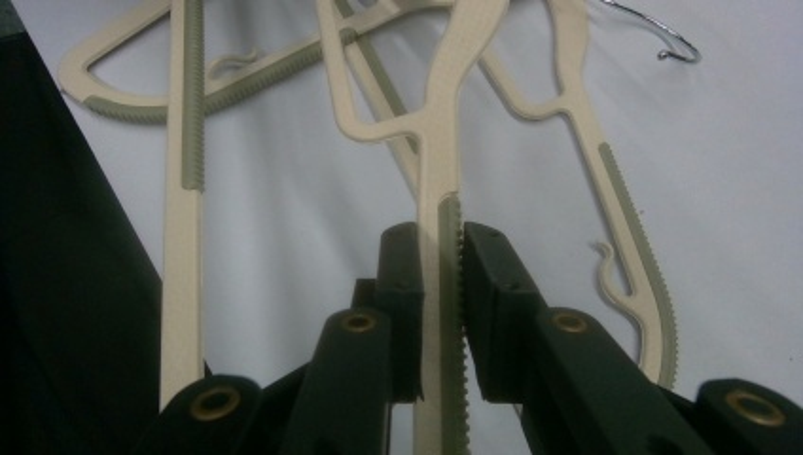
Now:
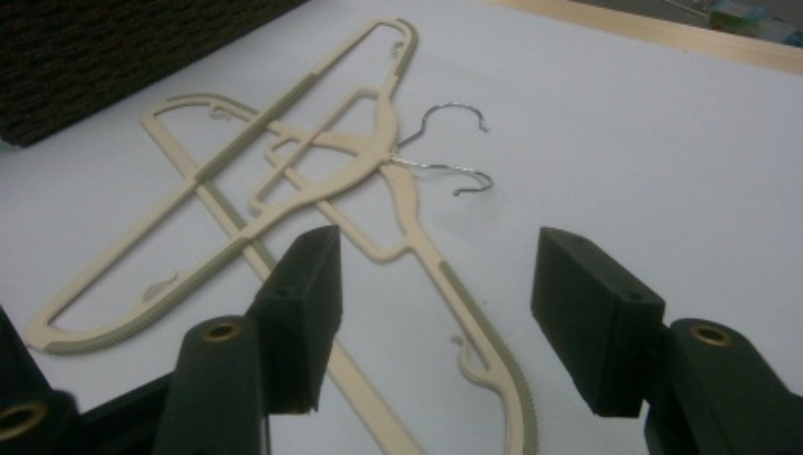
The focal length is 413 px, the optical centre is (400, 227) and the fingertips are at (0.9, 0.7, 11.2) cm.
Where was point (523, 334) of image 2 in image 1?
[684, 265]
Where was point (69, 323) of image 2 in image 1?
[113, 76]
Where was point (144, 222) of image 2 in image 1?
out of view
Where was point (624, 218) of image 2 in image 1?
out of view
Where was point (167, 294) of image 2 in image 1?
[243, 78]
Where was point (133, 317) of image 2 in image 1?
[197, 94]
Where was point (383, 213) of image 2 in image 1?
[537, 55]
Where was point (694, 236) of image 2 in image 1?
out of view
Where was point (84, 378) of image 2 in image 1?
[132, 151]
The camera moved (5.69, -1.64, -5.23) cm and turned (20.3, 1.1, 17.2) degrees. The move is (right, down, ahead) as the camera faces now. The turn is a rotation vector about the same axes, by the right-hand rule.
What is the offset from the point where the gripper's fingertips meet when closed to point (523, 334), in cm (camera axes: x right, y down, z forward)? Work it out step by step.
Same point in image 1: (684, 265)
Lens distortion: small
Corrected for the turn = (684, 265) rotated by (-20.3, -1.1, -17.2) degrees = (710, 326)
Shift in x = 710 - 523 = 187 px
Pixels from centre = 710 - 400 = 310 px
Depth = (focal length · move right - pixels from centre · move ahead) / shift = (413 · 5.69 - 310 · (-5.23)) / 187 = (2349.97 - (-1621.3)) / 187 = 3971.27 / 187 = 21.2 cm
Right of the camera = (x - centre x) · depth / focal length = (523 - 400) · 21.2 / 413 = 6.3 cm
Down from the camera = (y - centre y) · depth / focal length = (334 - 227) · 21.2 / 413 = 5.5 cm
From the fingertips = (right, down, depth) - fingertips = (6.3, 5.5, 21.2) - (0.9, 0.7, 11.2) = (5.4, 4.8, 10.0) cm
Between the fingers? no
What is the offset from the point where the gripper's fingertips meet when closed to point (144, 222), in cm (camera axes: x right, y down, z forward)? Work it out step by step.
Same point in image 1: out of view, so can't triangulate
Depth by eye ≈ 28.5 cm
Right of the camera = (x - centre x) · depth / focal length = (144 - 400) · 28.5 / 413 = -17.7 cm
Down from the camera = (y - centre y) · depth / focal length = (222 - 227) · 28.5 / 413 = -0.3 cm
From the fingertips = (right, down, depth) - fingertips = (-17.7, -0.3, 28.5) - (0.9, 0.7, 11.2) = (-18.6, -1.0, 17.3) cm
Between the fingers? no
